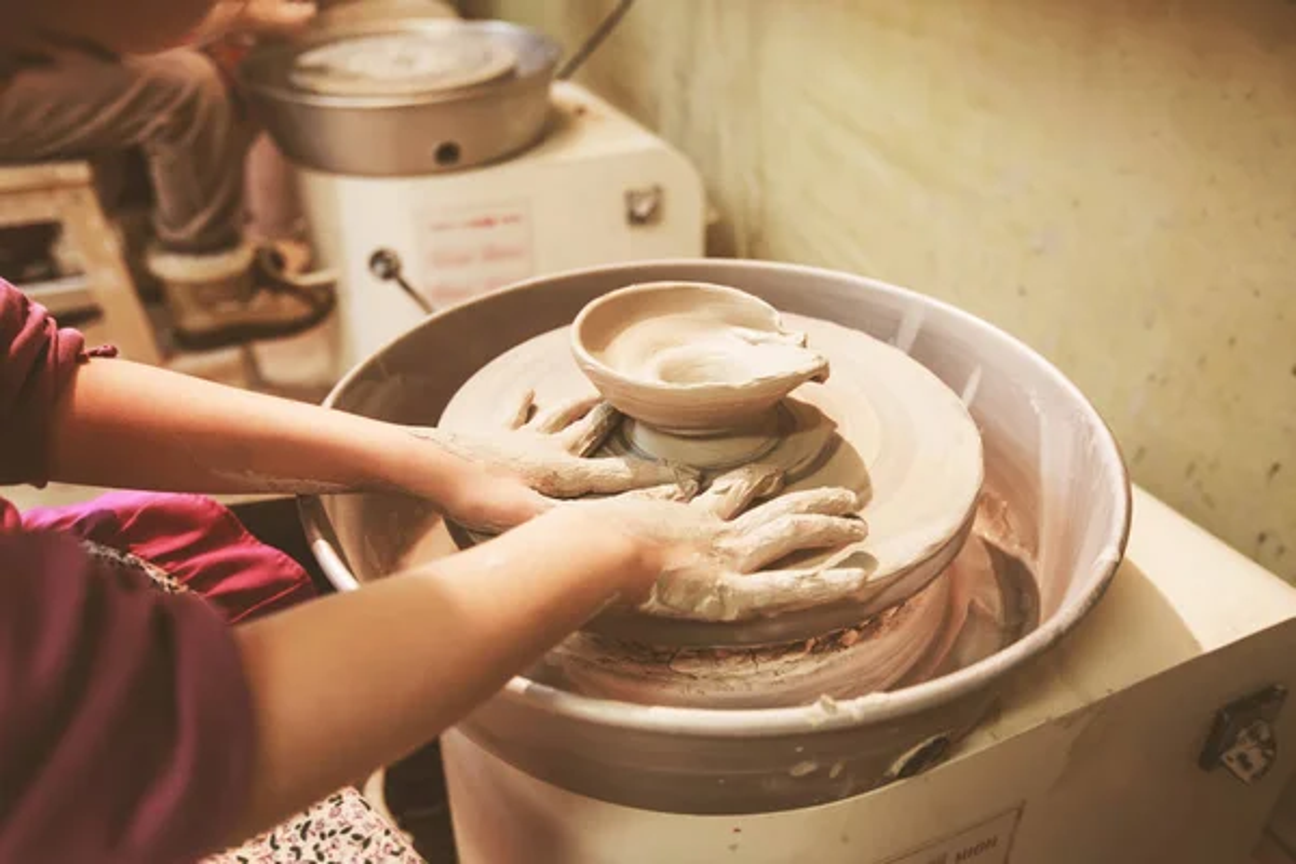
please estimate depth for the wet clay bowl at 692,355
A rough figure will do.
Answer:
0.76 m
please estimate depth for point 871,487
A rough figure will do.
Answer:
0.73 m
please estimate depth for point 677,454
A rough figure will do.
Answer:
0.73 m
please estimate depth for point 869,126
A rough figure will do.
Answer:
1.12 m
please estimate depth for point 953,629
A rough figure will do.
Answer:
0.77 m
